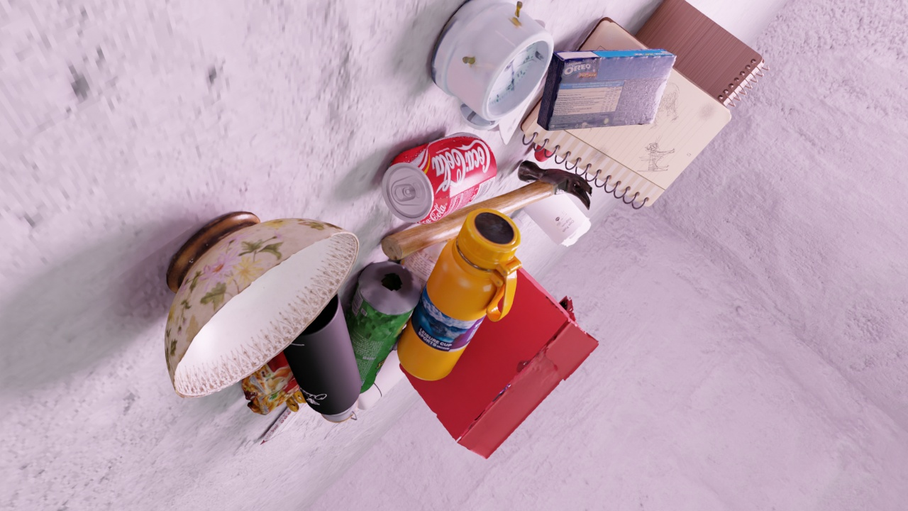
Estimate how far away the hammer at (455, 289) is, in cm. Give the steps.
Opposite edges: (507, 216), (439, 351)
True span across the line of sight ≈ 26.8 cm
Span in pixels = √((507 − 439)² + (351 − 216)²) = 151 px
Focal length ≈ 650 px
Distance = focal length × true span ÷ span in pixels = 650 × 26.8 ÷ 151 = 115.4 cm
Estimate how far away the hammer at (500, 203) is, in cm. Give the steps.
Opposite edges: (380, 244), (592, 187)
True span across the line of sight ≈ 26.5 cm
Span in pixels = √((592 − 380)² + (244 − 187)²) = 220 px
Distance = focal length × true span ÷ span in pixels = 650 × 26.5 ÷ 220 = 78.3 cm
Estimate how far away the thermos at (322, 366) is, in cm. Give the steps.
Opposite edges: (319, 314), (346, 419)
True span across the line of sight ≈ 10.7 cm
Span in pixels = √((346 − 319)² + (419 − 314)²) = 108 px
Distance = focal length × true span ÷ span in pixels = 650 × 10.7 ÷ 108 = 64.4 cm
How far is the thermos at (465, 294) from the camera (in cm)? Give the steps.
Opposite edges: (505, 215), (426, 381)
True span across the line of sight ≈ 20.5 cm
Span in pixels = √((505 − 426)² + (381 − 215)²) = 184 px
Distance = focal length × true span ÷ span in pixels = 650 × 20.5 ÷ 184 = 72.4 cm
